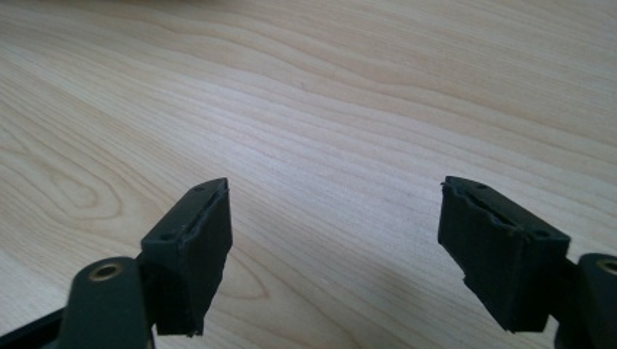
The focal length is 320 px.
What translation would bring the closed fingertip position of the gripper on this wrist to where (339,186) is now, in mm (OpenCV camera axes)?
(5, -1, 29)

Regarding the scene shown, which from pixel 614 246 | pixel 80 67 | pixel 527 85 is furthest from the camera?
pixel 80 67

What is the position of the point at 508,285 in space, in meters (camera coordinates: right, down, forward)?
(0.043, 0.024, 0.067)

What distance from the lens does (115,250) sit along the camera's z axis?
5.17 inches

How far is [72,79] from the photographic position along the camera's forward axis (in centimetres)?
18.4

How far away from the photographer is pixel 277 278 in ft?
0.404

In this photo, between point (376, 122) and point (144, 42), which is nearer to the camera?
point (376, 122)

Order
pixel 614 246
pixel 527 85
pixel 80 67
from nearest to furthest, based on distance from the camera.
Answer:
pixel 614 246, pixel 527 85, pixel 80 67

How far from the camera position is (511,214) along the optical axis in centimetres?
7.1

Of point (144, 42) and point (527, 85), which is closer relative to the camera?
point (527, 85)

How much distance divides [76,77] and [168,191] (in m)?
0.104

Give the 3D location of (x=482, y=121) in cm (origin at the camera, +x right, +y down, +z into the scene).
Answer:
(8.6, -2.6, 15.6)

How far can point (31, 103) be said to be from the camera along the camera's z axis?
0.576 ft

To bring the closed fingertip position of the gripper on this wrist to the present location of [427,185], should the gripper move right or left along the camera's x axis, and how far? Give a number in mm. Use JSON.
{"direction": "right", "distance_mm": 44}

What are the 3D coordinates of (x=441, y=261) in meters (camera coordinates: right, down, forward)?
(0.053, 0.034, 0.124)

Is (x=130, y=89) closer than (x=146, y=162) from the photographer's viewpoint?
No

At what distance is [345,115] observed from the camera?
161 millimetres

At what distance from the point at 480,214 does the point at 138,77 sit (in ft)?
0.612

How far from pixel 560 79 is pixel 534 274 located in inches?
6.02

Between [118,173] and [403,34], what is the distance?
0.574 ft

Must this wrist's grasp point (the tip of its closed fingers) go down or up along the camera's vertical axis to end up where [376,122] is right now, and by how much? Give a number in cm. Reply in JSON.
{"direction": "up", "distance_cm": 3.2}

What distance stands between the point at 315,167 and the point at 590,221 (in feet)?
0.381

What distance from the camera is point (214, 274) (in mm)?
81

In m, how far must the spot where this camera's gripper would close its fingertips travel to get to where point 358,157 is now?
0.042

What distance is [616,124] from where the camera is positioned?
152mm

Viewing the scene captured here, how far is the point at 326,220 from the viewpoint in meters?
0.134

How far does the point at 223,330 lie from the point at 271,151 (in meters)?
0.079
